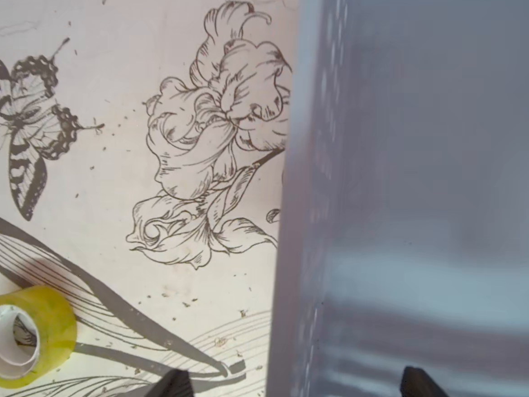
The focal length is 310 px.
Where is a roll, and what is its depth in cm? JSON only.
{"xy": [17, 361], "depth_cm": 16.1}
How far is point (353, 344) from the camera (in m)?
0.147
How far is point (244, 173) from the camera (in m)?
0.156
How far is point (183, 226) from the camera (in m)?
0.160
